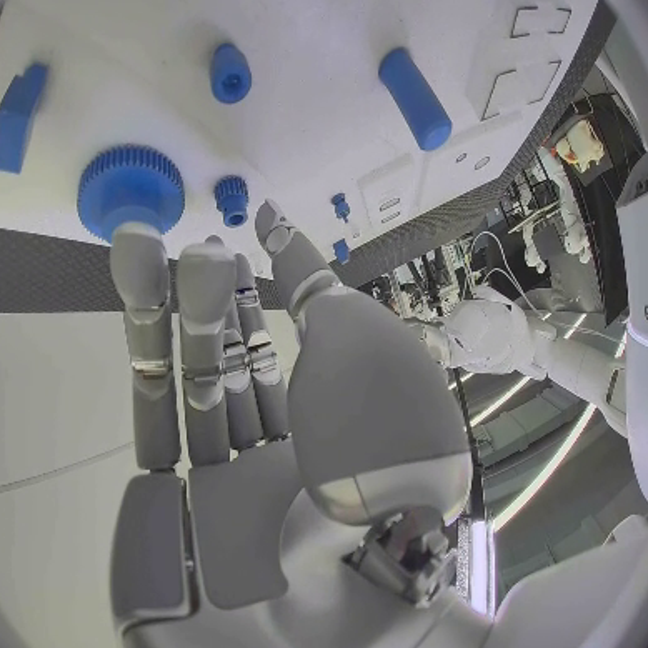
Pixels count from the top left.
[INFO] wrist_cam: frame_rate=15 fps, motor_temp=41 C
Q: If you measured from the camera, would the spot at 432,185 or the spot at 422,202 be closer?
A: spot at 432,185
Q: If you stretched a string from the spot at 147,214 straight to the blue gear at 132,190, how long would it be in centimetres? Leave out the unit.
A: 1.3
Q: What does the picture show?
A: A grey robot hand reaches toward blue parts, including a large toothed wheel, on a white surface, with other robotic equipment in the background.
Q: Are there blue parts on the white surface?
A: Yes, several blue parts are on the white surface.
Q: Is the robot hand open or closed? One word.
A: Open
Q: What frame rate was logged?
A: 15 fps
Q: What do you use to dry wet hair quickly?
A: A hair dryer
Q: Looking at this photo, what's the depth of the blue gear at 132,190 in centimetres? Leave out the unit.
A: 7.5
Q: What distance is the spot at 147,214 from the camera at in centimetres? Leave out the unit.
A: 8.6
